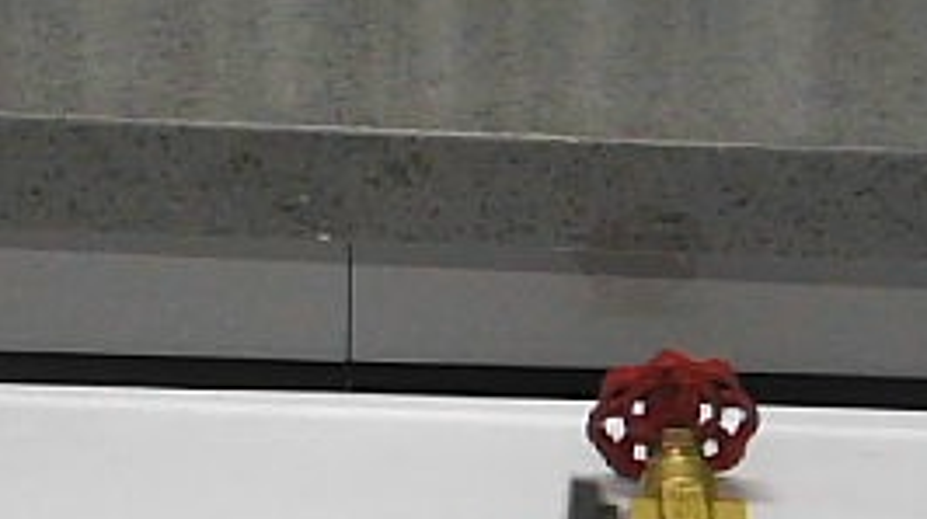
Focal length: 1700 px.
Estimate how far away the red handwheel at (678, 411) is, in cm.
52.9
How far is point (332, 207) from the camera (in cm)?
57.0
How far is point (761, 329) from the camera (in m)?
0.596
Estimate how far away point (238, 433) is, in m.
0.564
